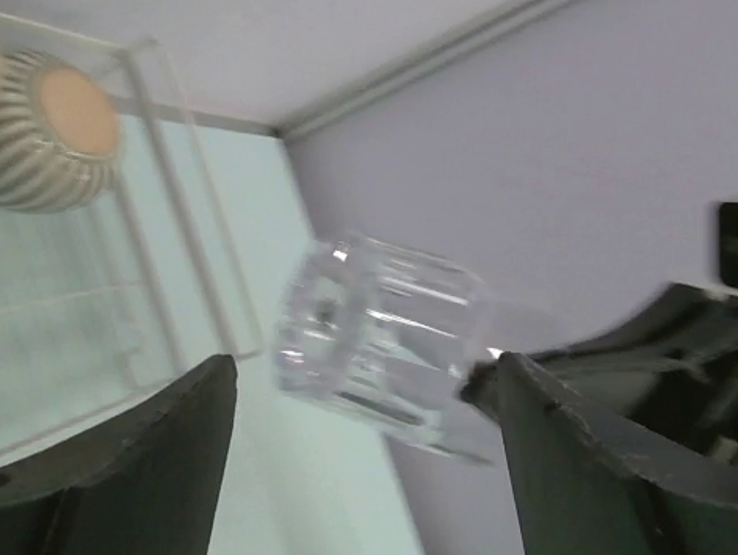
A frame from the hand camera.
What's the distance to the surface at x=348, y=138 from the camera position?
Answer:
882mm or so.
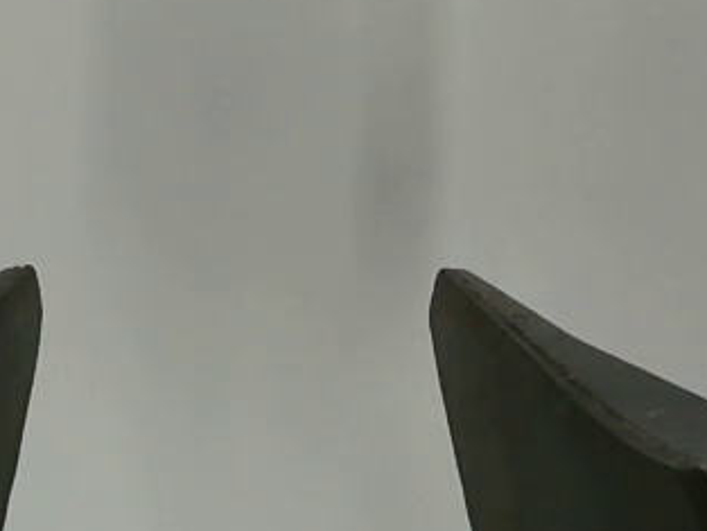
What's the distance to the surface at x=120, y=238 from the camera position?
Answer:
362mm or so.
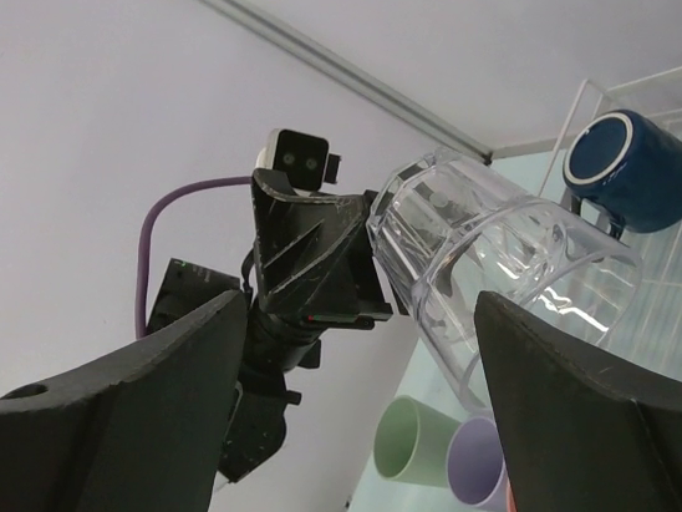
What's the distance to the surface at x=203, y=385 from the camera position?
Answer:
112mm or so.
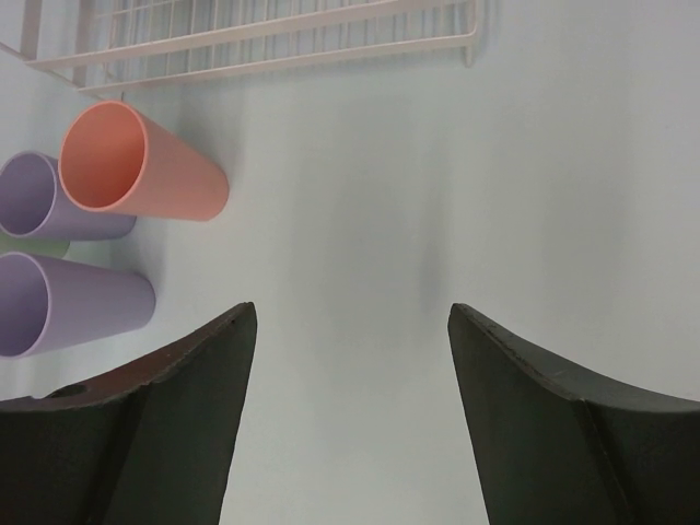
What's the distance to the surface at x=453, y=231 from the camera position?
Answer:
362mm or so.
